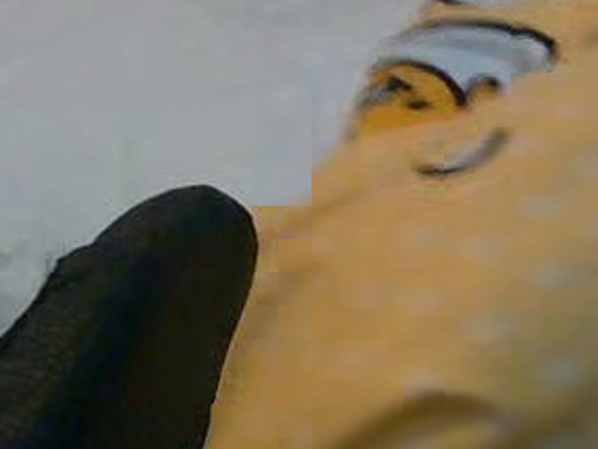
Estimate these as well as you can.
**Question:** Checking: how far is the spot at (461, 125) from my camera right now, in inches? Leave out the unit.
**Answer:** 13.6

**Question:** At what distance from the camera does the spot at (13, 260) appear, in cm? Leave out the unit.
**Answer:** 48.5

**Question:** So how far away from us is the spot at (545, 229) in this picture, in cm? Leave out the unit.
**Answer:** 28.0

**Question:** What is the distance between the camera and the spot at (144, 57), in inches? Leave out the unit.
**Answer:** 23.4

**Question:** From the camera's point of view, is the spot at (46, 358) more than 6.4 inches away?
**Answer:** no

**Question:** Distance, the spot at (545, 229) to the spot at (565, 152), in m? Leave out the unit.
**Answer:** 0.038

